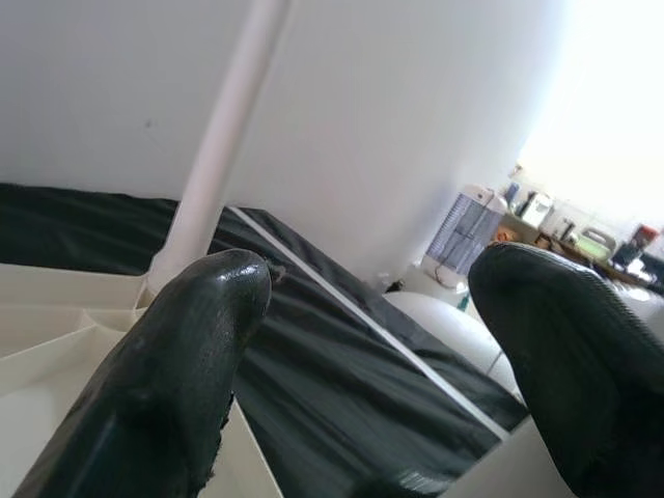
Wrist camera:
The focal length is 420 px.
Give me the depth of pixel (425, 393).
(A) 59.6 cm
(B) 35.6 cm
A
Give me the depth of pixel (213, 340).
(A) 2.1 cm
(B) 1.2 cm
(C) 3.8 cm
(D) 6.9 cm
D
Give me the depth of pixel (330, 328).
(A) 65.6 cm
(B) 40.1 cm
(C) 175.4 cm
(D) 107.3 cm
A
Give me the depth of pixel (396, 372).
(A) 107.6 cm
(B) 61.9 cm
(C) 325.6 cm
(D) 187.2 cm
B
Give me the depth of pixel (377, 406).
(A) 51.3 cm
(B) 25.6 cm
A
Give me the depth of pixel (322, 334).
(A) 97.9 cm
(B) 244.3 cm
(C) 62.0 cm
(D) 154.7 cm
C
